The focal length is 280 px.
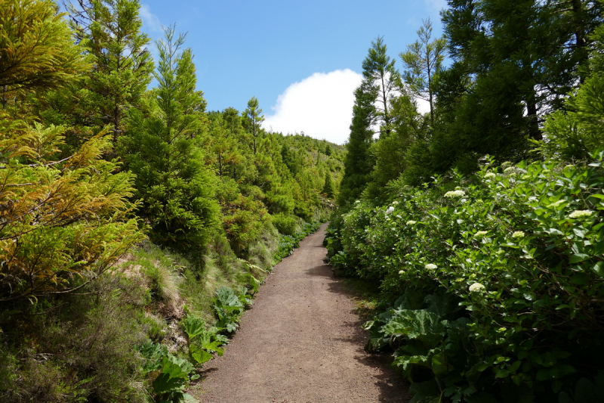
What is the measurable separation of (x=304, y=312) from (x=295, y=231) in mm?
13553

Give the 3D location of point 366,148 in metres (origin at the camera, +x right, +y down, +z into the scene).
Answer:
(4.09, -3.35, 17.44)

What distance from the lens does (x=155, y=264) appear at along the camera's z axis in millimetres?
5418

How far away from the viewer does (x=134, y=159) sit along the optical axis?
633cm

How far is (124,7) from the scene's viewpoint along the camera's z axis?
7.04 metres

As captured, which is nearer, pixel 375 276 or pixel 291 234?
pixel 375 276

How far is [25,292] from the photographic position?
8.45 feet

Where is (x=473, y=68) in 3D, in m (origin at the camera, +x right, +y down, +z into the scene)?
(4.10, -3.19, 6.60)

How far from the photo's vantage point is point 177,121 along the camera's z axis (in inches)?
283

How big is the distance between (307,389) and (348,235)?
22.9ft

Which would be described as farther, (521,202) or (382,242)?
(382,242)

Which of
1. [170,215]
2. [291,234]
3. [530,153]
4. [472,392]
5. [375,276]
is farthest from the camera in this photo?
[291,234]

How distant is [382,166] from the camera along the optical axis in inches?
481

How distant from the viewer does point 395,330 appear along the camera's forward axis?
3736mm

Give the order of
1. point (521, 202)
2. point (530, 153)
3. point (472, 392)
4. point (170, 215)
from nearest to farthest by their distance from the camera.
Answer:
point (521, 202) < point (472, 392) < point (530, 153) < point (170, 215)

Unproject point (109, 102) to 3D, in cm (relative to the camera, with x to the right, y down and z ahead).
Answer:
(-482, -248, 690)

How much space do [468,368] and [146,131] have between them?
7.49 meters

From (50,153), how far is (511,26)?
750cm

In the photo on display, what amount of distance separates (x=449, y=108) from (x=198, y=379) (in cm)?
895

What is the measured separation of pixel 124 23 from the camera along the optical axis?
23.4ft

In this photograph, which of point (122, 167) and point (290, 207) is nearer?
point (122, 167)

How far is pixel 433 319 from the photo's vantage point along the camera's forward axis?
11.8 ft

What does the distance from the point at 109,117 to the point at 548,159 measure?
921 centimetres
